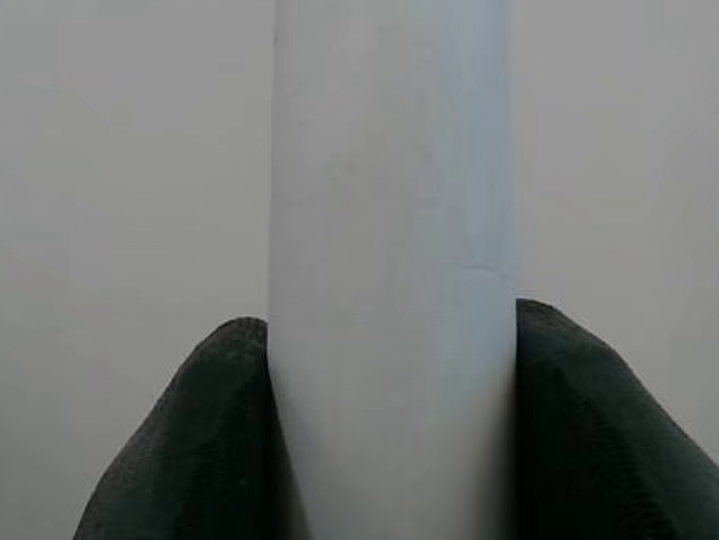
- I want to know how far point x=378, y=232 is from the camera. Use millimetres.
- 75 mm.
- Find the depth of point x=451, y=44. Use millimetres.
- 78 mm.
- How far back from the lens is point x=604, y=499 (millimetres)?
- 64 mm.
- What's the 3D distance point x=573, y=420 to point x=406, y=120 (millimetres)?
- 36 mm.
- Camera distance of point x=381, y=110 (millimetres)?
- 76 mm.
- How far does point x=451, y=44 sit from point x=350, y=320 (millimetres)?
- 34 mm.
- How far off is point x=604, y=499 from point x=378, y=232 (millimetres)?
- 34 mm.
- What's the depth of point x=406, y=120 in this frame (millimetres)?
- 76 mm.
